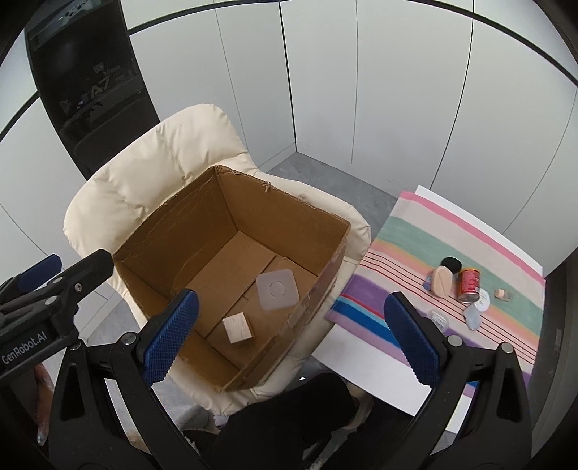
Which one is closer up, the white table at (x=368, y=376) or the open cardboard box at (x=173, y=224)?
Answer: the white table
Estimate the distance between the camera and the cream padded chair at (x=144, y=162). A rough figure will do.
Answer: 43 cm
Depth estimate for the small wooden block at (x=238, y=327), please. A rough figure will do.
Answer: 38 cm
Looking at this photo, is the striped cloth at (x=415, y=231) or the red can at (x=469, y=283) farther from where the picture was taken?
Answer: the striped cloth
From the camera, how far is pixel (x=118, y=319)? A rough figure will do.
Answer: 85 cm
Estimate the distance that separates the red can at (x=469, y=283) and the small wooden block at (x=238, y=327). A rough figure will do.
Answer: 47 cm
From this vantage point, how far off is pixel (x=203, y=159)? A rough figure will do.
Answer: 52 cm
